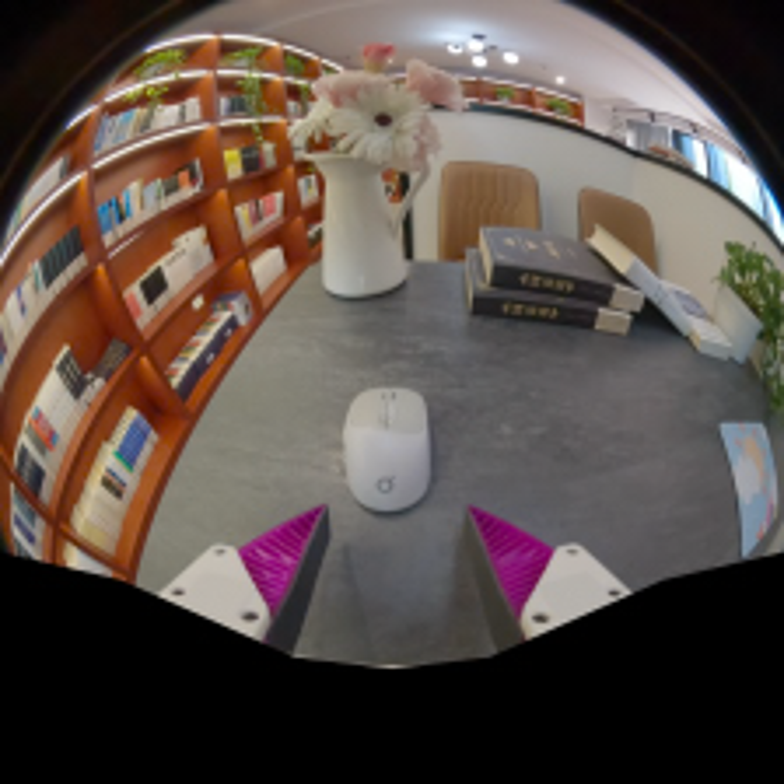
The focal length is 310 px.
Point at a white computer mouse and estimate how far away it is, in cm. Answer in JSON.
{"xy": [386, 449], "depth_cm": 20.3}
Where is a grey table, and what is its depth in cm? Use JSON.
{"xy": [526, 404], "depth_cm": 26.5}
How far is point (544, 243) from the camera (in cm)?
38.3
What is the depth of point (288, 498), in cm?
21.8
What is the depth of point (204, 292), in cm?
152.1
